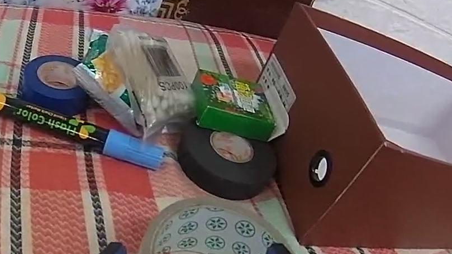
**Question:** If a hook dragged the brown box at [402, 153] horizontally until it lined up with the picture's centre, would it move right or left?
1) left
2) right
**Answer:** 1

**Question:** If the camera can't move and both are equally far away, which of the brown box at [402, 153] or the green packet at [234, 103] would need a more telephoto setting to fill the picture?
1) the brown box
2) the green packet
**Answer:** 2

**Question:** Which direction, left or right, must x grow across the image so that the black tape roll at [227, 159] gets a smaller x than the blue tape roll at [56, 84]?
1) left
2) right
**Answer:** 1

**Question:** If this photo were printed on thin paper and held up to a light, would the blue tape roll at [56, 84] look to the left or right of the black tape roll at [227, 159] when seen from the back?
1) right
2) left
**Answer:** 1

